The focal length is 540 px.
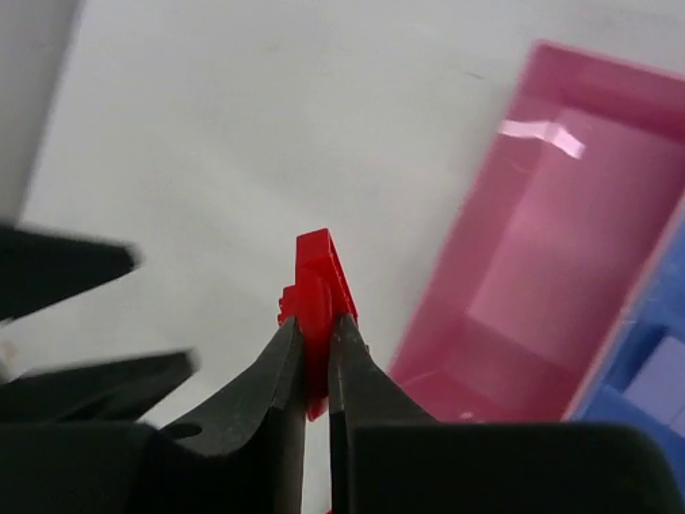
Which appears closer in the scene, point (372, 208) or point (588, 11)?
point (588, 11)

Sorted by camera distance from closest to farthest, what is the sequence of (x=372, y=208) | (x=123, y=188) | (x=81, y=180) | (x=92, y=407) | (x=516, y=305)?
(x=92, y=407) → (x=516, y=305) → (x=372, y=208) → (x=123, y=188) → (x=81, y=180)

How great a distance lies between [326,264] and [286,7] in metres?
0.280

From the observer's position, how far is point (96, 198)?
0.471m

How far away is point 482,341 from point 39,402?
20.8 centimetres

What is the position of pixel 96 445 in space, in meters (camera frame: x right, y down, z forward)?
(-0.016, 0.012, 0.034)

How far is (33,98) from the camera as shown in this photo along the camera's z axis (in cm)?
58.7

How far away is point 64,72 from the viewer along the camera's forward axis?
1.653 feet

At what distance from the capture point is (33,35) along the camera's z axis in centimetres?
55.7

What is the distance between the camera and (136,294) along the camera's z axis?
0.439m

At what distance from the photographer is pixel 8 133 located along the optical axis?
22.95 inches

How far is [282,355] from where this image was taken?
11.0 cm

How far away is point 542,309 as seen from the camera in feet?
0.873

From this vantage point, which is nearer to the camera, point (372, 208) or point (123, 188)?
point (372, 208)

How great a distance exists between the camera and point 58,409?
15.3 centimetres

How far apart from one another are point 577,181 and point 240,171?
0.735ft

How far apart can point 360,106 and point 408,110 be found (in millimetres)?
33

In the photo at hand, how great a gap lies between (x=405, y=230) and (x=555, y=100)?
0.349 ft

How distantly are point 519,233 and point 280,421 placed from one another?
0.220 metres

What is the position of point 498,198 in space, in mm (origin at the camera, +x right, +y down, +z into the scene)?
(72, -27, 245)

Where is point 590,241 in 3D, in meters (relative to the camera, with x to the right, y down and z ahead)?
(0.119, -0.007, 0.255)

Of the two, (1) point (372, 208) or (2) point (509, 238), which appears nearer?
(2) point (509, 238)

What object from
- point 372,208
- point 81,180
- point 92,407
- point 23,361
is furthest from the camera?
point 23,361
